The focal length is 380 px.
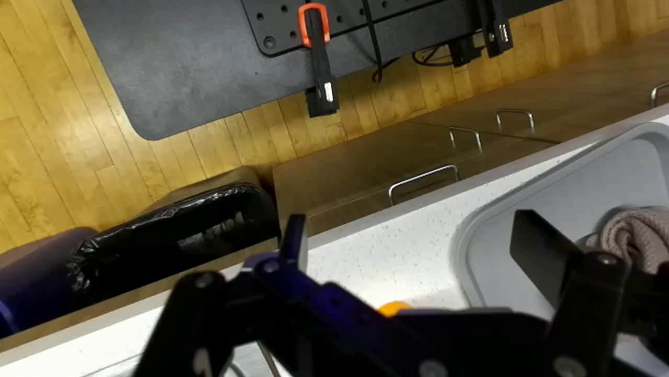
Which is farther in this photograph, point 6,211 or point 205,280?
point 6,211

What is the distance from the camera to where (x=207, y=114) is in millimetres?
400

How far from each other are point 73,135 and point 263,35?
3.358 feet

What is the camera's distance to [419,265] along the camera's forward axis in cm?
42.9

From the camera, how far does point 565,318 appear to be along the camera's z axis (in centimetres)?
8.3

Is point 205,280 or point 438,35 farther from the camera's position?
point 438,35

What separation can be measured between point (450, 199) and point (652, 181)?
0.263 metres

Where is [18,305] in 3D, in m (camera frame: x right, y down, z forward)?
(-0.584, 0.221, 0.697)

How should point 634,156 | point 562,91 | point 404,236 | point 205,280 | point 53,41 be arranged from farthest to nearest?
point 53,41 > point 562,91 > point 634,156 > point 404,236 > point 205,280

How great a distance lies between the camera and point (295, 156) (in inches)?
49.30

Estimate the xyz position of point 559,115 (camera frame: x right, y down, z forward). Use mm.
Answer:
(414, -128, 714)

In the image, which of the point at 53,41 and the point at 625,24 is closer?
the point at 53,41

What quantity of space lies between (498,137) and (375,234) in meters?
0.411

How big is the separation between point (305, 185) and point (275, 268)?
706mm

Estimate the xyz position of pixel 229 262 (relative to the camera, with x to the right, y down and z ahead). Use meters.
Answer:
(-0.149, 0.107, 0.521)

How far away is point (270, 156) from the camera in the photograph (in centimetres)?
124.4

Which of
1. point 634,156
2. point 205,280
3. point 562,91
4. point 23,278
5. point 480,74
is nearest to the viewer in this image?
point 205,280

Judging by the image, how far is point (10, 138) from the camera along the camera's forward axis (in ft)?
3.599

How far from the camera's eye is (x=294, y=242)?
13.0 cm

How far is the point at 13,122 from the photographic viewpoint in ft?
3.576

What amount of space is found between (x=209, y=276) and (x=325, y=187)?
64.7 cm

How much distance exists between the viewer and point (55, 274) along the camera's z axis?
2.573 feet

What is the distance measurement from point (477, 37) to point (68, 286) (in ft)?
2.841
